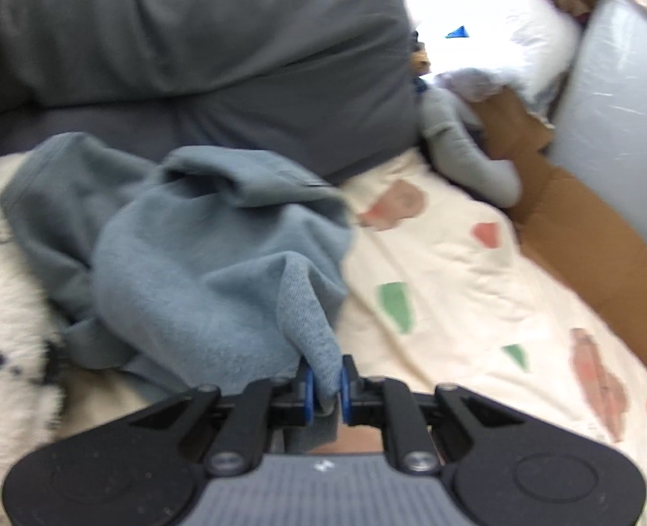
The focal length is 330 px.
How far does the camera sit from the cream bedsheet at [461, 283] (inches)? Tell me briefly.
Somewhere near 20.5 inches.

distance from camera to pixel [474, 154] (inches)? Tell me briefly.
I'd say 23.0 inches.

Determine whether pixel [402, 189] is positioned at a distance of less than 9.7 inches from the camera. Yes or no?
No

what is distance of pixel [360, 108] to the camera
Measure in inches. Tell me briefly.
Around 20.0 inches.

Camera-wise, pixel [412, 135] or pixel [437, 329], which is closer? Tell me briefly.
Should be pixel [437, 329].

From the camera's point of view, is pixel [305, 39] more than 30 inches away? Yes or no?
No

